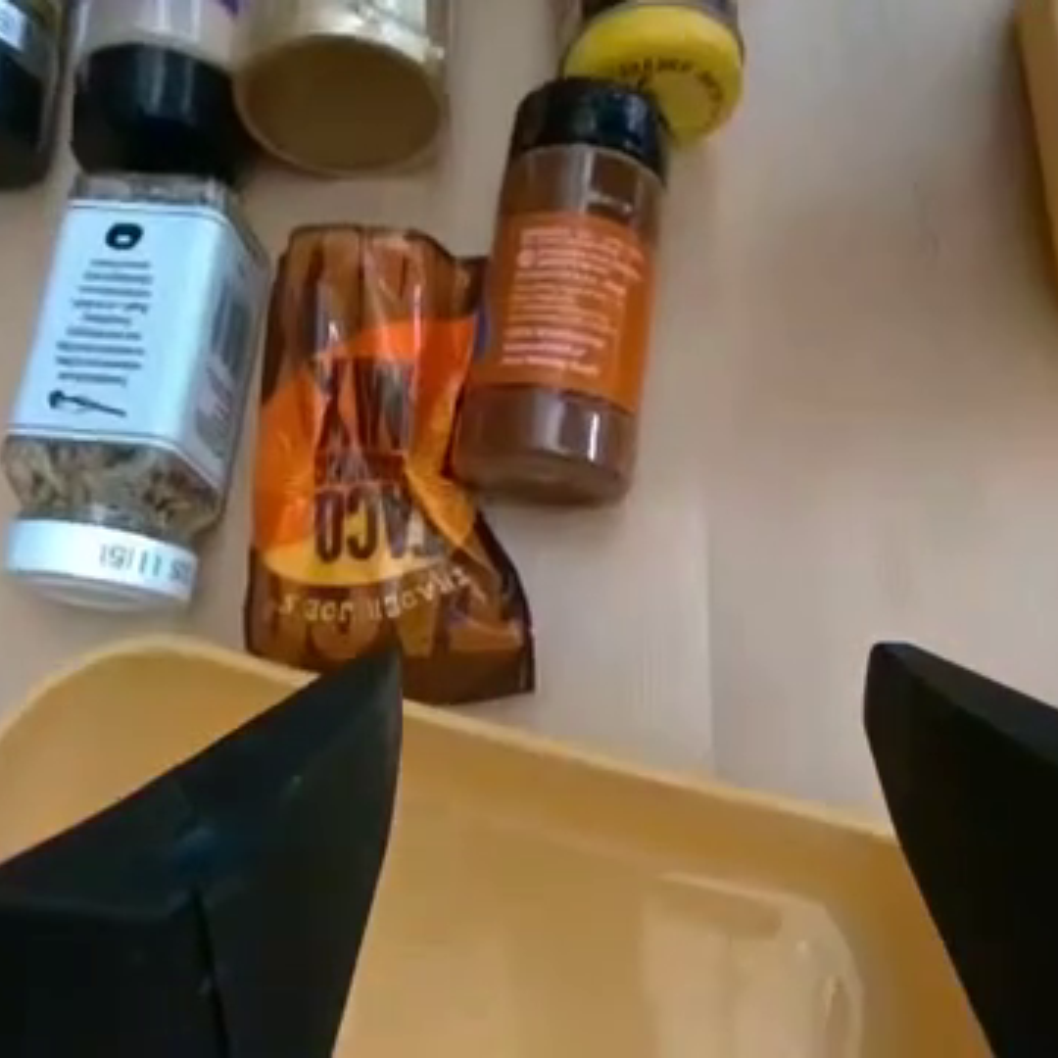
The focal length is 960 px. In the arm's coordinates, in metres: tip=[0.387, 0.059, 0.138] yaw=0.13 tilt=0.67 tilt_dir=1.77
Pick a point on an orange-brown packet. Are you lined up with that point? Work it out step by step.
Orange-brown packet: pixel (374, 468)
Going straight down, the gripper lands at: (618, 766)
Gap right in the image ≈ -0.059 m
Gap up in the image ≈ 0.071 m
Image right, in the arm's axes = (cos(yaw), sin(yaw)) = (cos(0.13), sin(0.13)) = (0.992, 0.130)
Image up, in the arm's axes = (-sin(yaw), cos(yaw)) = (-0.130, 0.992)
Move = gap right × image right + gap up × image up = -0.059 × (0.992, 0.130) + 0.071 × (-0.130, 0.992) = (-0.068, 0.063) m
Target = tip + move = (0.387, 0.059) + (-0.068, 0.063) = (0.319, 0.122) m
Distance to move = √((-0.068)² + 0.063²) = 0.093 m
Lined up (within 0.02 m)? 0.093 ≥ 0.02, so no
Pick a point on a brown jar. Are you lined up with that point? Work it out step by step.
Brown jar: pixel (565, 289)
Going straight down, the gripper lands at: (618, 766)
Gap right in the image ≈ -0.011 m
Gap up in the image ≈ 0.110 m
Image right, in the arm's axes = (cos(yaw), sin(yaw)) = (cos(0.13), sin(0.13)) = (0.992, 0.130)
Image up, in the arm's axes = (-sin(yaw), cos(yaw)) = (-0.130, 0.992)
Move = gap right × image right + gap up × image up = -0.011 × (0.992, 0.130) + 0.110 × (-0.130, 0.992) = (-0.025, 0.108) m
Target = tip + move = (0.387, 0.059) + (-0.025, 0.108) = (0.362, 0.167) m
Distance to move = √((-0.025)² + 0.108²) = 0.111 m
Lined up (within 0.02 m)? 0.111 ≥ 0.02, so no
